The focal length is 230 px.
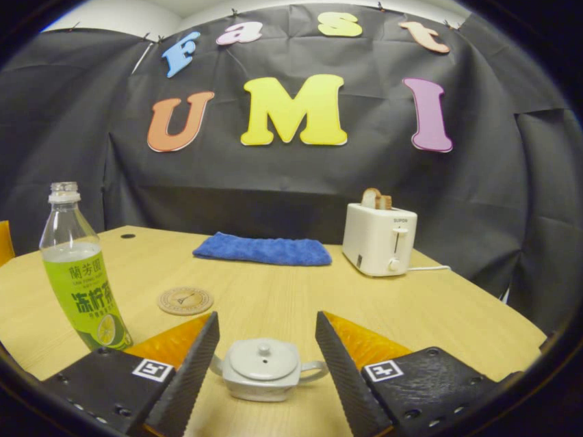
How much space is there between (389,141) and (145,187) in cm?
95.4

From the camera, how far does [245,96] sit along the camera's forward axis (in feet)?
2.262

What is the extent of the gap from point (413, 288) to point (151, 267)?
581 millimetres

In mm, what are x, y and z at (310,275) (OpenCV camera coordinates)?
(43, 143, 469)

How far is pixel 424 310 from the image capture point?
0.960 feet

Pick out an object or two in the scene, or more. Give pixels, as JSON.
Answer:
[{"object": "worktop", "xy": [447, 309]}]

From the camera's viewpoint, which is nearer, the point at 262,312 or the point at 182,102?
the point at 262,312

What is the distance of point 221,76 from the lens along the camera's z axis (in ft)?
2.278

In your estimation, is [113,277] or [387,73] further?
[387,73]

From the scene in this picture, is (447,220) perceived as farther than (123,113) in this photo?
No

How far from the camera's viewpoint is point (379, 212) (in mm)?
455

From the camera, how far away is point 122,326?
0.147 meters

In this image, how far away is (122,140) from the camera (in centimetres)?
72.9

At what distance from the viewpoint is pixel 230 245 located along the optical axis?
23.26 inches

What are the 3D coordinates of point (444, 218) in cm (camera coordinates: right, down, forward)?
(52.9, -0.1, 61.5)

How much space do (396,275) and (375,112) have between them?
22.21 inches

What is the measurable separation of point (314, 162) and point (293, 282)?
43.7cm

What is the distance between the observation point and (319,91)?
637 mm
